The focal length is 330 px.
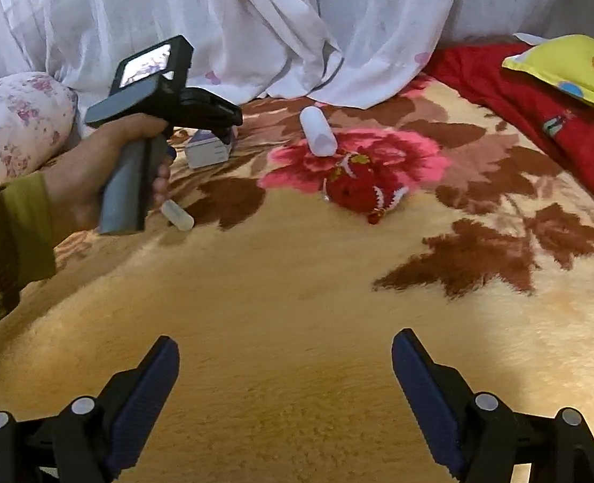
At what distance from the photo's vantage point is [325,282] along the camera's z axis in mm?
196

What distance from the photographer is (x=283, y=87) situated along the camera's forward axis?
1.835 ft

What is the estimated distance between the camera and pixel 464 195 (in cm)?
27.3

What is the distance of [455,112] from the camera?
0.424m

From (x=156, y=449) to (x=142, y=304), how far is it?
0.109 metres

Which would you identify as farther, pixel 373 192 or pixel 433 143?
pixel 433 143

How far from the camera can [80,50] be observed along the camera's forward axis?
536 millimetres

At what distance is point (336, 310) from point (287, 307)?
0.028 m

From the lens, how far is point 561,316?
123mm

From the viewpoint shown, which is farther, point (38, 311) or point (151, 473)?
point (38, 311)

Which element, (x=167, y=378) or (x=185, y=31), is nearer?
(x=167, y=378)

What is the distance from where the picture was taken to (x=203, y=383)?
5.54 inches

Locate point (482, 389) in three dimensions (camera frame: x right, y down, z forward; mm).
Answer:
(76, 59, 108)

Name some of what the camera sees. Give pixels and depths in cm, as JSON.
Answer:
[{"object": "white tube", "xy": [318, 132], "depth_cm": 35.3}, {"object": "small pink-and-white stick", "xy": [179, 214], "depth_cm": 31.0}, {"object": "box", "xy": [208, 150], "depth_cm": 38.1}]

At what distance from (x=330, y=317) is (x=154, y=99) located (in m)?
0.213

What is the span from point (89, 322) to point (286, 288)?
0.137 m

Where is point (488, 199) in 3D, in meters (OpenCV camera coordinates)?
(0.174, -0.039, 0.261)

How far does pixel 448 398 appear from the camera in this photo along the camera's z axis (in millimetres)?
74
